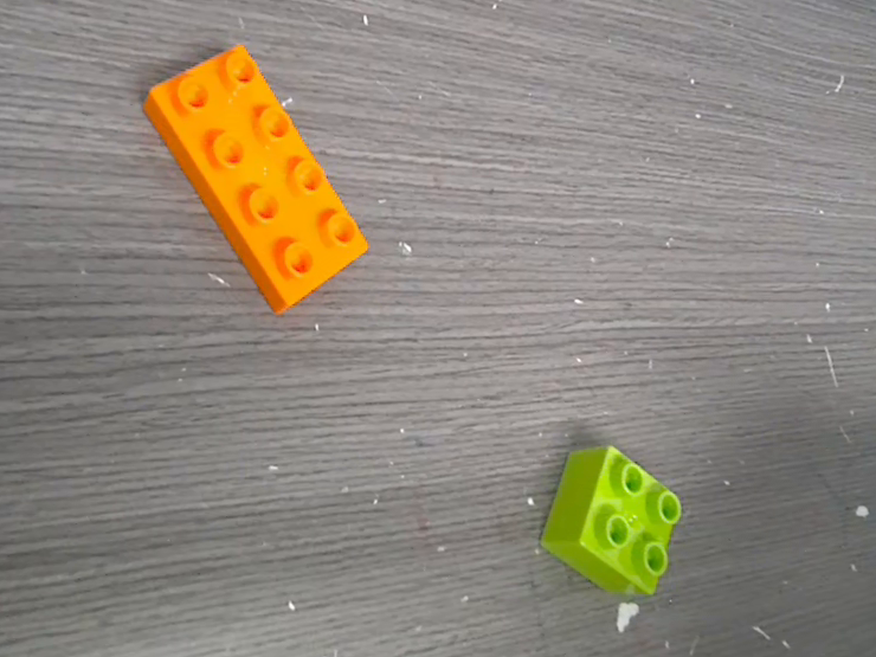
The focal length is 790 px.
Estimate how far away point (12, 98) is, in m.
0.198
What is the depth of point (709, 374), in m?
0.298
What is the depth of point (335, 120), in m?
0.242
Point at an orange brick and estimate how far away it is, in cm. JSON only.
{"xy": [223, 123], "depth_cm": 21.3}
